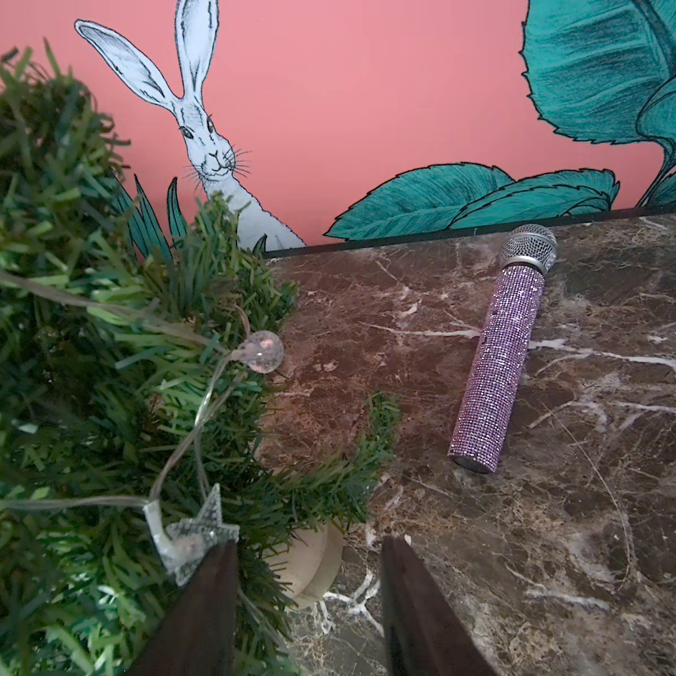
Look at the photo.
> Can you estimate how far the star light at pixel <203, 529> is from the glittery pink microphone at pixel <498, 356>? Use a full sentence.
The actual distance between the glittery pink microphone at pixel <498, 356> and the star light at pixel <203, 529> is close to 287 mm.
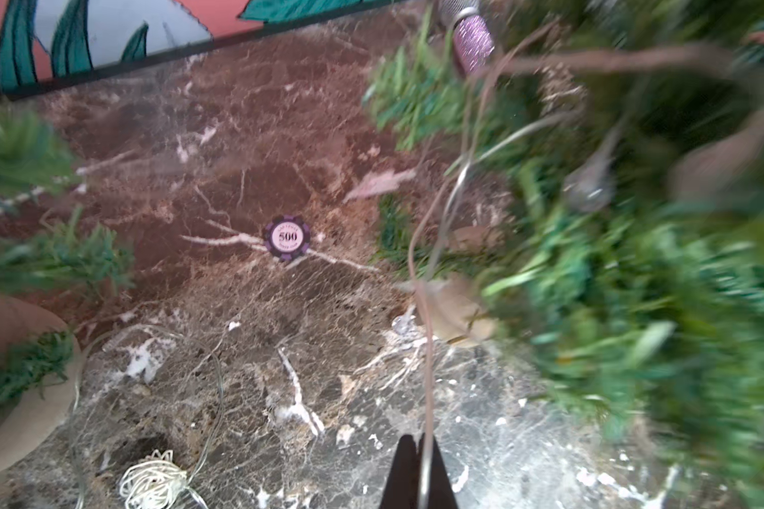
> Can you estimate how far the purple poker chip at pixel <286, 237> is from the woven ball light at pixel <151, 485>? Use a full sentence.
The actual distance between the woven ball light at pixel <151, 485> and the purple poker chip at pixel <286, 237> is close to 185 mm.
